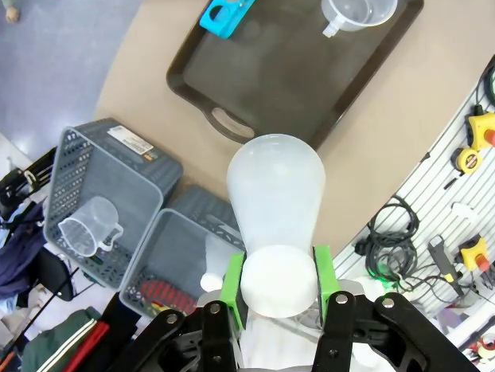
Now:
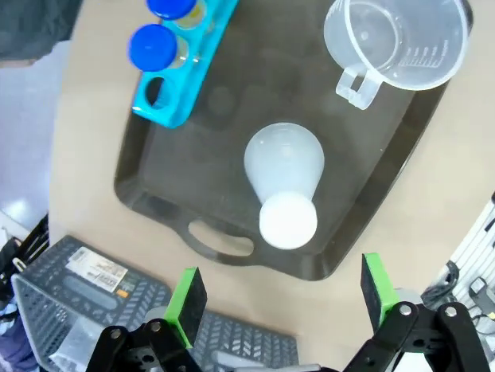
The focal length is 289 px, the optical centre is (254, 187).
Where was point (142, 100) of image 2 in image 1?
[207, 15]
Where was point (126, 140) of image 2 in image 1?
[184, 42]
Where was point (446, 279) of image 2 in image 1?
[407, 227]
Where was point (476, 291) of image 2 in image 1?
[434, 246]
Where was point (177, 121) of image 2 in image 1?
[224, 33]
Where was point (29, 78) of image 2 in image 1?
[65, 20]
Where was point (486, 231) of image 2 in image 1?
[445, 189]
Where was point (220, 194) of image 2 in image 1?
[238, 91]
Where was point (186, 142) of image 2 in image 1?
[223, 52]
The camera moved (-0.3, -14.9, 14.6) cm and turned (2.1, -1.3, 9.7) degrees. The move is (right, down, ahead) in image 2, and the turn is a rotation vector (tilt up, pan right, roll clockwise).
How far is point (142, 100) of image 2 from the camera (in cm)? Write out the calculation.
Same point in image 1: (207, 15)
Lens distortion: too large to triangulate
Depth by eye ≈ 24.3 cm
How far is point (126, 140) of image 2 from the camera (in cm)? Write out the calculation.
Same point in image 1: (184, 42)
Lens distortion: too large to triangulate
Depth by eye ≈ 28.9 cm
